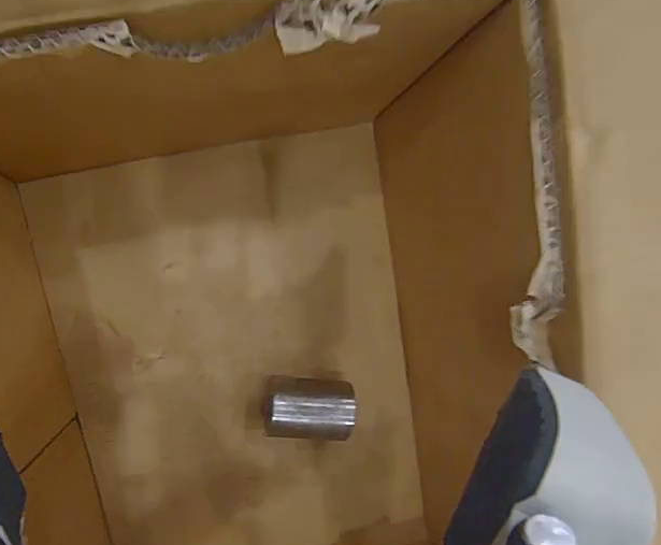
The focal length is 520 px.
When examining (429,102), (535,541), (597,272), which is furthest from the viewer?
(429,102)

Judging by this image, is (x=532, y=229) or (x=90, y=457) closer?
(x=532, y=229)

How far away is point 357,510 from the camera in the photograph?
352 millimetres

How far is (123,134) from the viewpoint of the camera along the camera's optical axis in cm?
27.1

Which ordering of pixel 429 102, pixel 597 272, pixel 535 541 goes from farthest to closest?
1. pixel 429 102
2. pixel 597 272
3. pixel 535 541

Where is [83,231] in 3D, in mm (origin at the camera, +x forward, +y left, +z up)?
(314, 153, 23)

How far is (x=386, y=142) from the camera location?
341mm

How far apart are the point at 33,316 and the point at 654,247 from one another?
29.7cm

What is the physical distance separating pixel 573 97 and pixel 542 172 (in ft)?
0.089

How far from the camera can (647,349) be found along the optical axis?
20.4 centimetres

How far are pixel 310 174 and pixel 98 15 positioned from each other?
0.190 m

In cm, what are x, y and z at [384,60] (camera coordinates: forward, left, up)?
(25.0, -2.3, 9.2)

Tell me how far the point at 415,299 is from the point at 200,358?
0.142m

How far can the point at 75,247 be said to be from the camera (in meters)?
0.313

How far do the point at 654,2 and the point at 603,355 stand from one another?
122 mm

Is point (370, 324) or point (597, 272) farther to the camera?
point (370, 324)

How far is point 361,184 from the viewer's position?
1.168 feet

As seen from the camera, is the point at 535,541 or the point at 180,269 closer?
the point at 535,541

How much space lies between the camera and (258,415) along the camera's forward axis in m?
0.338

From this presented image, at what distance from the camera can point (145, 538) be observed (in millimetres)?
318

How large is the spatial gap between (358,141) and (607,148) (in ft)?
0.594

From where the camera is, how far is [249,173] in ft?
1.112

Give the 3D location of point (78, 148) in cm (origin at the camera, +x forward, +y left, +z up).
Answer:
(27.4, 13.4, 6.4)
